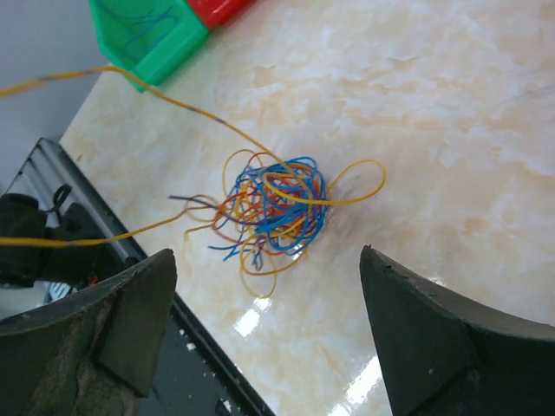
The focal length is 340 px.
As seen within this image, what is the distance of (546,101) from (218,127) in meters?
0.301

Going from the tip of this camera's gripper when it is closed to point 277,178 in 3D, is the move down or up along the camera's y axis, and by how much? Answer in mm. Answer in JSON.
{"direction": "up", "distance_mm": 48}

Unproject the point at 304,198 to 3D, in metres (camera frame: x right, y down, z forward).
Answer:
(0.022, -0.010, 0.279)

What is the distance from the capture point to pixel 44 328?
0.066 meters

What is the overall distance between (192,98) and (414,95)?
268mm

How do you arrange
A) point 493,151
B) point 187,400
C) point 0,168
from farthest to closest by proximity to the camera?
point 0,168 > point 187,400 > point 493,151

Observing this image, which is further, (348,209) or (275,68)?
(275,68)

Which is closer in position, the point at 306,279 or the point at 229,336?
the point at 306,279

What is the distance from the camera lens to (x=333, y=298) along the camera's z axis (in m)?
0.274

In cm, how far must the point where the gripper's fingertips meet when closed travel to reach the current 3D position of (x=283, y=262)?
15.8

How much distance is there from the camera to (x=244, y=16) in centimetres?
41.8

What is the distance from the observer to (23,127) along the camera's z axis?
1.878 ft

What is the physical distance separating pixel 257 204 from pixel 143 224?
0.594 feet

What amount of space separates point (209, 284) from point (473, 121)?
271 mm

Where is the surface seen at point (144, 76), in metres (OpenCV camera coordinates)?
(-0.170, -0.171, 0.430)

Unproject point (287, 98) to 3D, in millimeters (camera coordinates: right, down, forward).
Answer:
(10, -117, 352)

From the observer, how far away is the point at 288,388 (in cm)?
27.2

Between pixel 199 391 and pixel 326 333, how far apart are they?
13.5 cm

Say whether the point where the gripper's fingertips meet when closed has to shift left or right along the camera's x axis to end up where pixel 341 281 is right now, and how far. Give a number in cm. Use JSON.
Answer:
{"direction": "right", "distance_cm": 5.5}

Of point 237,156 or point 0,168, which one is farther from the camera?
point 0,168

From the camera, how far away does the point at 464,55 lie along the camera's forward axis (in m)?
0.273

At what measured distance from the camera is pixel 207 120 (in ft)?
1.318

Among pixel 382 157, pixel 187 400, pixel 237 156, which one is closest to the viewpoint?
pixel 382 157

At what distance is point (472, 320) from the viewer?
0.247 feet

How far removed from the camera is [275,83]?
36.5 centimetres

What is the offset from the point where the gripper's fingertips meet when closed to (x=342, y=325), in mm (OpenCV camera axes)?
(54, 69, 115)

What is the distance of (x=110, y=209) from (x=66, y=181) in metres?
0.128
